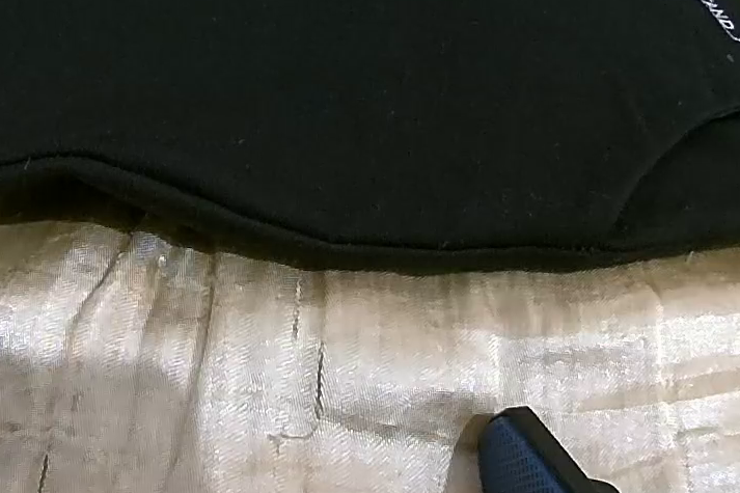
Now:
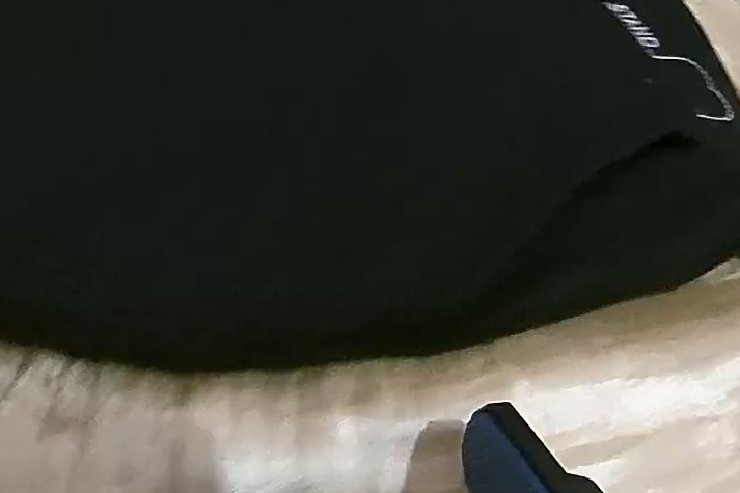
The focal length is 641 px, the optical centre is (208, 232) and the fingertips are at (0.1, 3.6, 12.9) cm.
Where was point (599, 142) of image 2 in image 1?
[693, 101]
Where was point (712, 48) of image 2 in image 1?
out of view
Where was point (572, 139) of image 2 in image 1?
[670, 95]
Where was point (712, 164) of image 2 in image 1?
out of view
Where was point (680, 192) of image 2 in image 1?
out of view
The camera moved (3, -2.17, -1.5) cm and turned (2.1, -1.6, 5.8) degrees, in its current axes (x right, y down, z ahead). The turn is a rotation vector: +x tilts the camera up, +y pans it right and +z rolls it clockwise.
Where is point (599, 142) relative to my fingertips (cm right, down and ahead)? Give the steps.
Match in image 1: (693, 101)
Lens distortion: too large to triangulate
Depth ≈ 15.6 cm
Right of the camera ≈ 11.1 cm
Down from the camera ≈ -2.6 cm
From the fingertips = (right, down, depth) - fingertips = (11.1, -2.6, 15.6) - (0.1, 3.6, 12.9) = (11.0, -6.2, 2.7) cm
Between the fingers? no
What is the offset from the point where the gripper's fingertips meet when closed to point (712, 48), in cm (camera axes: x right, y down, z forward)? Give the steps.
Match in image 1: out of view, so can't triangulate
Depth ≈ 19.3 cm
Right of the camera ≈ 20.6 cm
Down from the camera ≈ -7.5 cm
From the fingertips = (right, down, depth) - fingertips = (20.6, -7.5, 19.3) - (0.1, 3.6, 12.9) = (20.5, -11.1, 6.4) cm
Between the fingers? no
